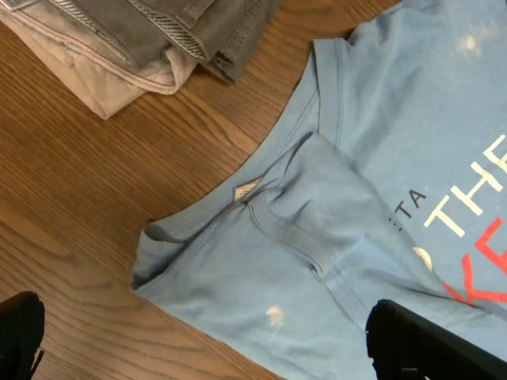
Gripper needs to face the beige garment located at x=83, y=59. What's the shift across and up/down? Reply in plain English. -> I'd say 89 mm left and 49 mm up.
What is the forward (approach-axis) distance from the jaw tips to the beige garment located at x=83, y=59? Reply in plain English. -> That'd be 191 mm.
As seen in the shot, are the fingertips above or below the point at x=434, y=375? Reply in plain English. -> The fingertips appear above the point at x=434, y=375 in the shot.
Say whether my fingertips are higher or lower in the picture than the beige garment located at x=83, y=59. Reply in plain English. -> In the picture, the fingertips appear lower than the beige garment located at x=83, y=59.
